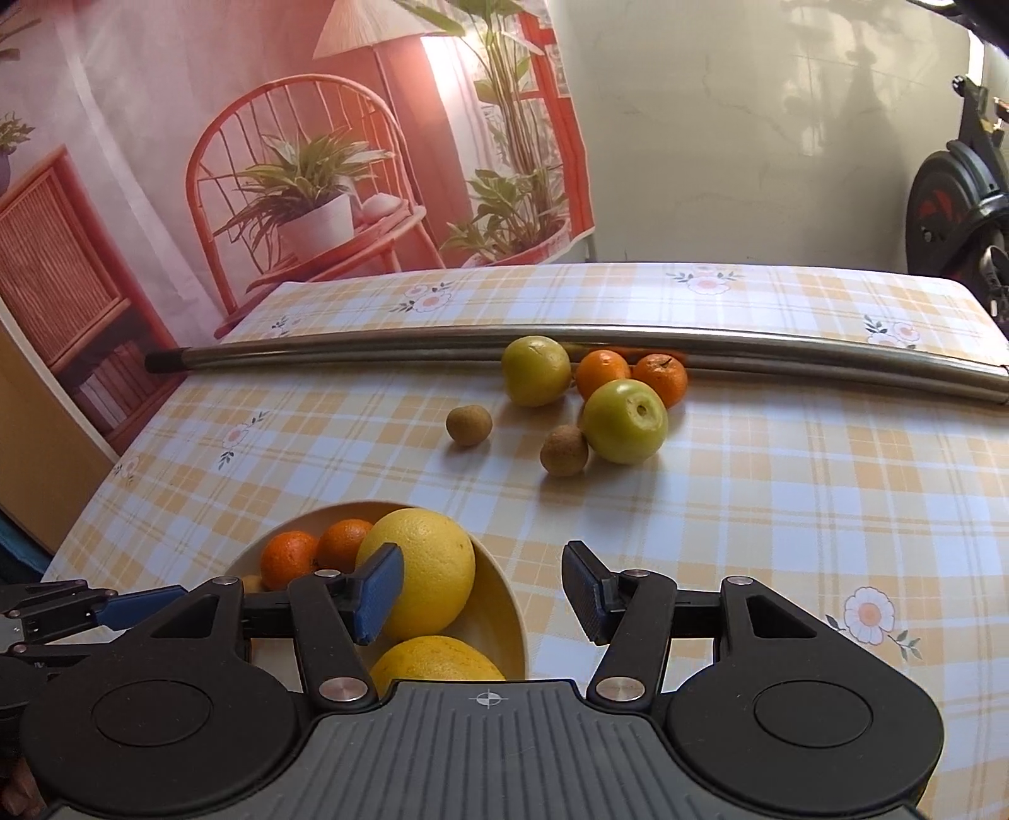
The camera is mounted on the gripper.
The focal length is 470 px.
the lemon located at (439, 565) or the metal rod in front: the lemon
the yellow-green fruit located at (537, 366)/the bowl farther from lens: the yellow-green fruit
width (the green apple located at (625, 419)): 4.6 centimetres
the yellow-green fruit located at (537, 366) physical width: 4.2 centimetres
